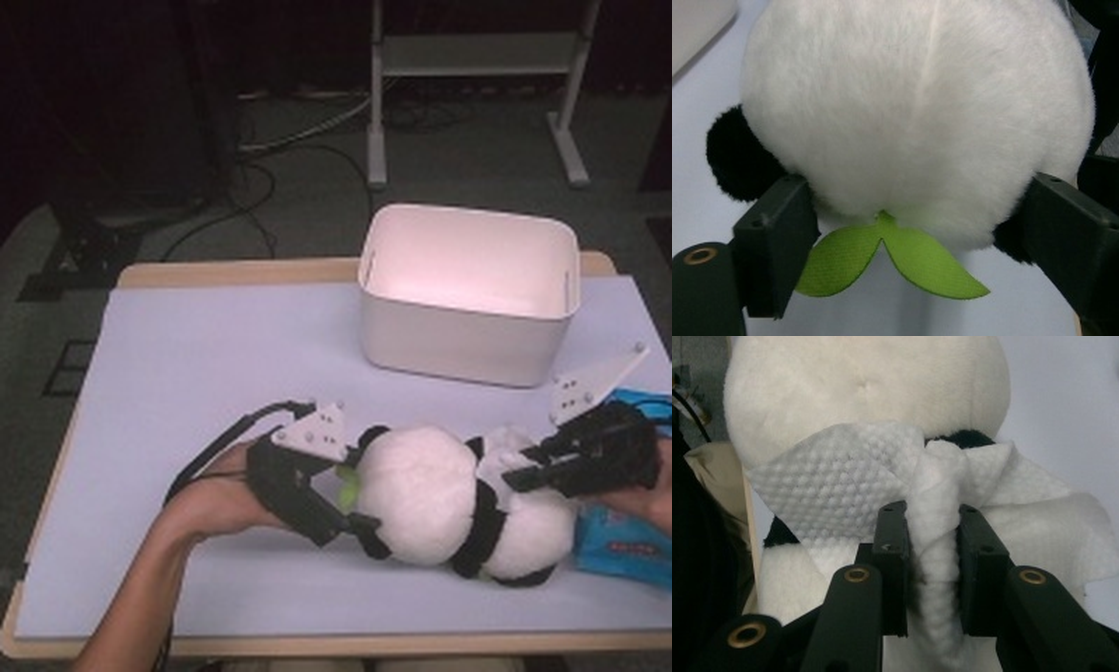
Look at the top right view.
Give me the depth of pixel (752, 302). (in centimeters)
Estimated at 6.8 cm.

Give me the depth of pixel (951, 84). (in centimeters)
Estimated at 7.0 cm.

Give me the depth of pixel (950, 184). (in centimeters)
Estimated at 8.1 cm.

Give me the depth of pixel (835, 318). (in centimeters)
Estimated at 17.3 cm.

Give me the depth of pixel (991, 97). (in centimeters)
Estimated at 7.3 cm.

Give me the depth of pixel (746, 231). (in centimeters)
Estimated at 6.3 cm.

